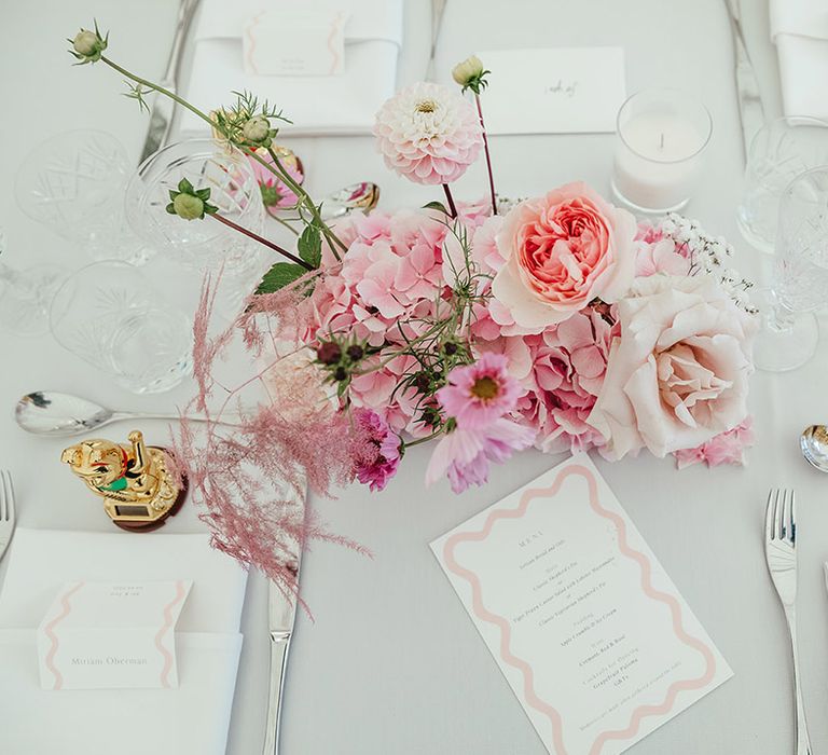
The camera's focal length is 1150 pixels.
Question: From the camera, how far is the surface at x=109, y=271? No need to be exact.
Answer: Approximately 0.79 m.

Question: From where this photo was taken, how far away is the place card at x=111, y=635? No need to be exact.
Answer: Somewhere near 0.70 m.

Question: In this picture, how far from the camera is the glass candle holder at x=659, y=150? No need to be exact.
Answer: The glass candle holder at x=659, y=150 sits about 0.79 m away.

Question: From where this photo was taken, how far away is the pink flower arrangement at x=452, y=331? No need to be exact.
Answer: Looks like 0.60 m.

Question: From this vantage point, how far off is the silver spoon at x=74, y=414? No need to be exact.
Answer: 0.78 m.

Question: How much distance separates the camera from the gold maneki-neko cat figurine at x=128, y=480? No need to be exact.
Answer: The gold maneki-neko cat figurine at x=128, y=480 sits about 0.72 m away.

